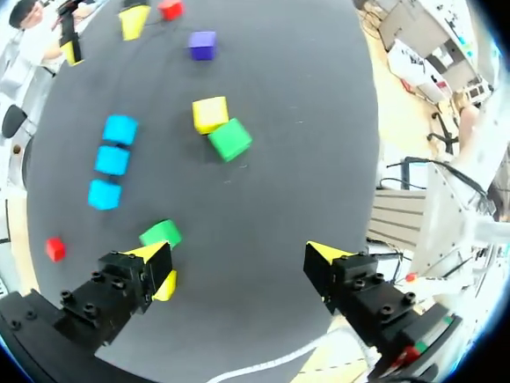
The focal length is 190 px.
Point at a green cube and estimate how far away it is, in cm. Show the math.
Location: (231, 139)
Endpoints: (216, 150), (245, 129)
Size in the image = sqrt((245 - 216)**2 + (150 - 129)**2) = 36 px
Real size ~ 3.5 cm
Depth = focal length * real size / size in the image = 190 * 3.5 / 36 = 18.5 cm
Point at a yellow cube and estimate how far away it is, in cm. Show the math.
Location: (209, 111)
Endpoints: (193, 118), (227, 113)
Size in the image = sqrt((227 - 193)**2 + (118 - 113)**2) = 34 px
Real size ~ 3.6 cm
Depth = focal length * real size / size in the image = 190 * 3.6 / 34 = 20.1 cm
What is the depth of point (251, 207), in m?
0.21
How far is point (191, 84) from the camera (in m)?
0.22
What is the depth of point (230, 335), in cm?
19.6
